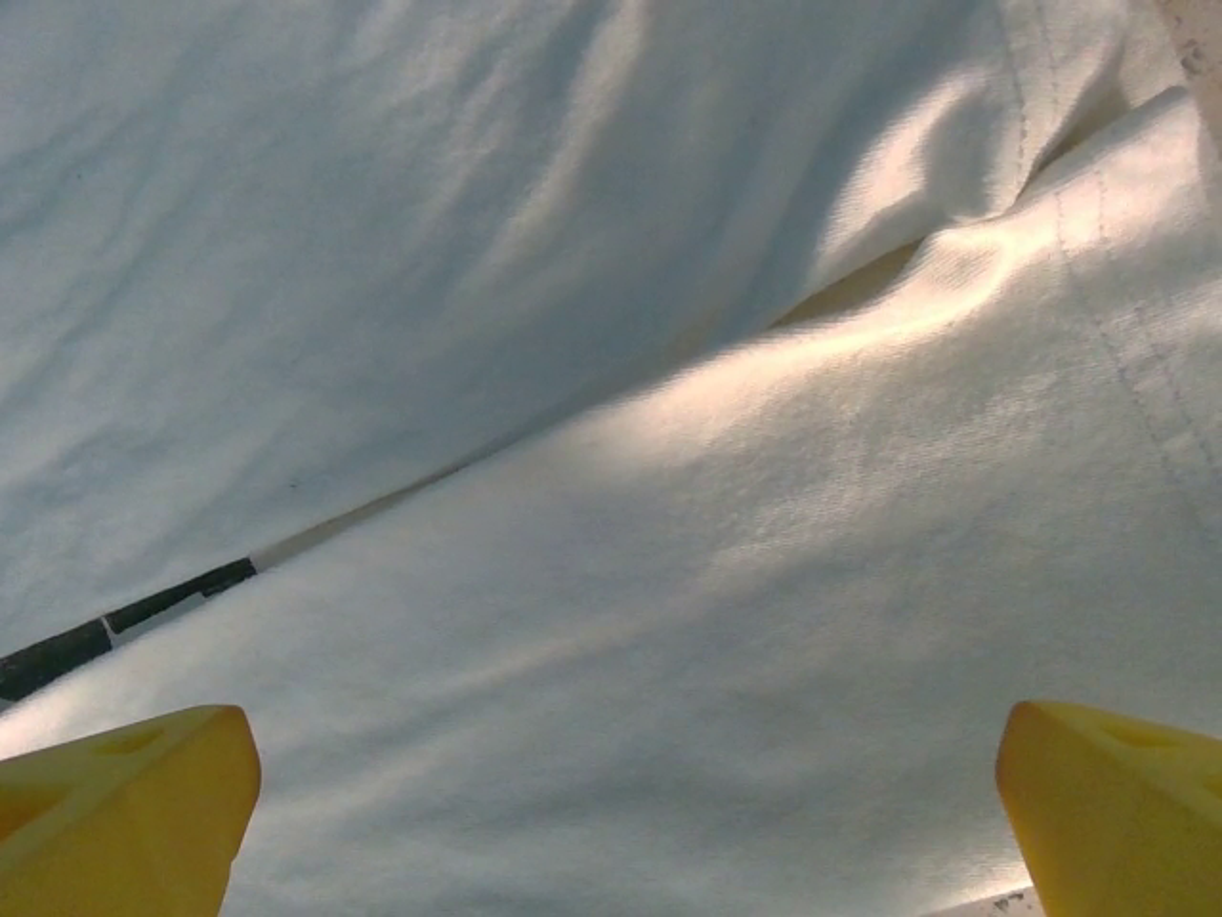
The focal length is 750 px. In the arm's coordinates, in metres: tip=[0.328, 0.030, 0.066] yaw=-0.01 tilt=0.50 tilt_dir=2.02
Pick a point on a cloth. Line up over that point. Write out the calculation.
Cloth: pixel (690, 658)
Spot straight below the gripper: (689, 639)
Offset right in the picture: about 0.000 m
Offset up in the picture: about -0.003 m
Picture right, in the arm's axes = (cos(yaw), sin(yaw)) = (cos(-0.01), sin(-0.01)) = (1.000, -0.010)
Picture up, in the arm's axes = (-sin(yaw), cos(yaw)) = (0.010, 1.000)
Move = offset right * picture right + offset up * picture up = 0.000 * (1.000, -0.010) + (-0.003) * (0.010, 1.000) = (0.000, -0.003) m
Target = tip + move = (0.328, 0.030) + (0.000, -0.003) = (0.328, 0.027) m
Length of the move = sqrt(0.000^2 + (-0.003)^2) = 0.003 m
Lined up already (within 0.02 m)? 0.003 < 0.02, so yes
